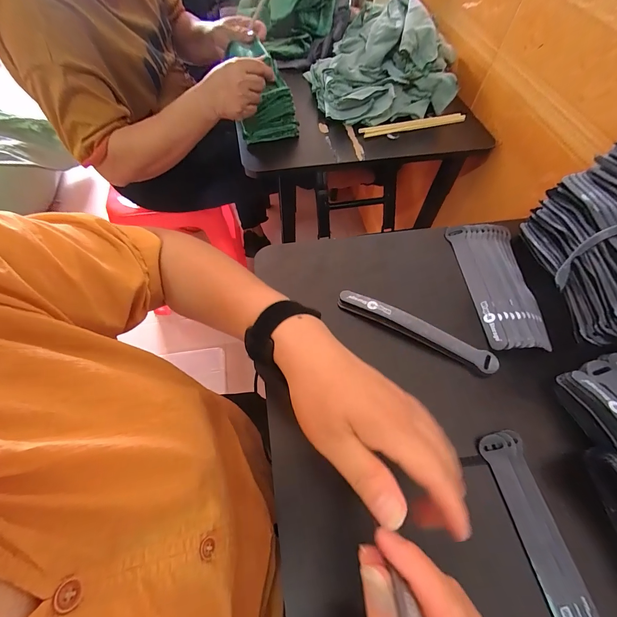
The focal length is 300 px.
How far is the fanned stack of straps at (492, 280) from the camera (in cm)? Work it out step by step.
Endpoints: (474, 224), (522, 349)
True size ≈ 18.3 cm
Size in pixels = sqrt((522 - 474)^2 + (349 - 224)^2) = 134 px
Depth = focal length * true size / size in pixels = 300 * 18.3 / 134 = 41.0 cm
